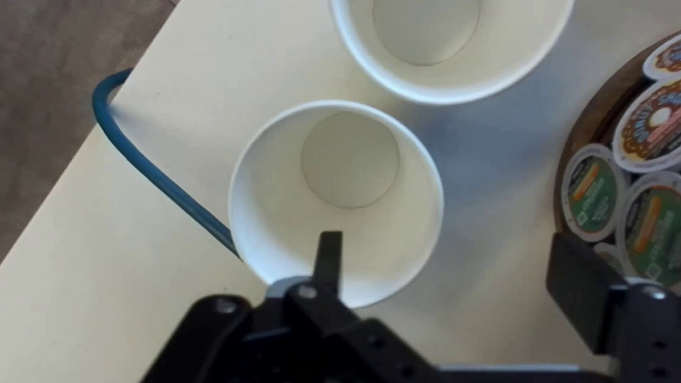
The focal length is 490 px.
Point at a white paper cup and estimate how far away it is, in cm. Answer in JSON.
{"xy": [450, 24], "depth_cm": 27.9}
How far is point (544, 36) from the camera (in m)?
0.181
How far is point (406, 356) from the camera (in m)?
0.090
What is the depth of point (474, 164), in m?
0.307
